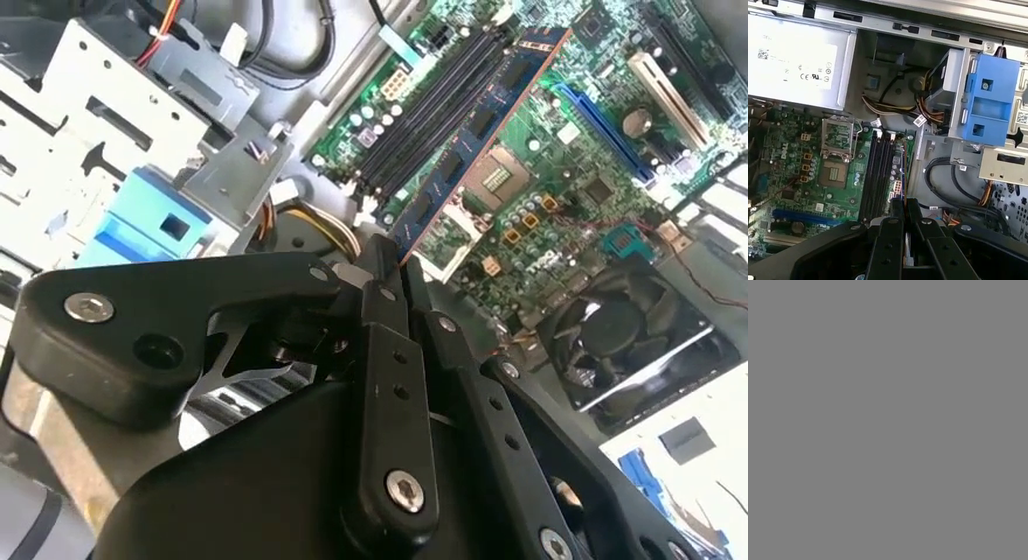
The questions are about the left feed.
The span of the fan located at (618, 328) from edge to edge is 0.089 m.
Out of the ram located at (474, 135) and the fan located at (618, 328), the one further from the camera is the fan.
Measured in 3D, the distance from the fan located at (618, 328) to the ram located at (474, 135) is 0.212 m.
